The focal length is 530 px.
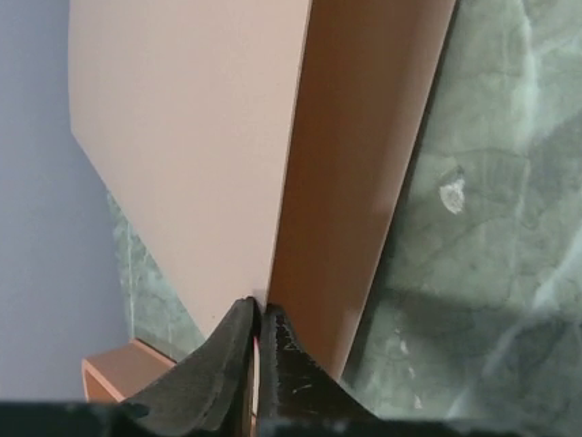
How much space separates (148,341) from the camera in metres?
0.360

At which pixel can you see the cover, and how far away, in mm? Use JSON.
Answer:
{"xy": [177, 95], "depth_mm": 178}

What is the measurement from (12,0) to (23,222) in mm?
173

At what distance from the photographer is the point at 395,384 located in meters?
0.154

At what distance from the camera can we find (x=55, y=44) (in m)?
0.429

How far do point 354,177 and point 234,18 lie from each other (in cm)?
5.2

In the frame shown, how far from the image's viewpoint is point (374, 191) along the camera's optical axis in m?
0.136

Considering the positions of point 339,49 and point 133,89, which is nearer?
point 339,49

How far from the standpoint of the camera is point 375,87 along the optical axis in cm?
12.4

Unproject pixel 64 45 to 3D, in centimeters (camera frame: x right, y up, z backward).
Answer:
(-18.3, 13.9, -43.2)

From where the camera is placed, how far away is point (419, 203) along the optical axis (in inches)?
5.47

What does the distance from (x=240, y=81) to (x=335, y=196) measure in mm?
38

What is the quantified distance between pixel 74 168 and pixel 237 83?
331 millimetres

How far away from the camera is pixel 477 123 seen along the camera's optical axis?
122 mm

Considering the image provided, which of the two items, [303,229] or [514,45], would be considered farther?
[303,229]

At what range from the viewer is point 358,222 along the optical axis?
0.139 meters

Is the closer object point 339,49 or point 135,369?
point 339,49

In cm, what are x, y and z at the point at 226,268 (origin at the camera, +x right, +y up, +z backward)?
(-1.9, -1.5, -15.3)
